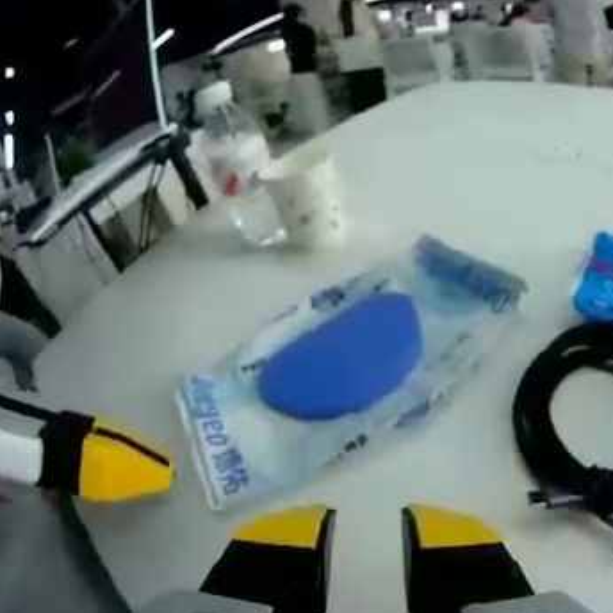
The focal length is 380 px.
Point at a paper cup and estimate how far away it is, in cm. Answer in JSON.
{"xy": [302, 184], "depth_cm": 29.3}
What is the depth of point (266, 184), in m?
0.30
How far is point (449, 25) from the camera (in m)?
2.26
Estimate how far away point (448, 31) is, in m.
2.25
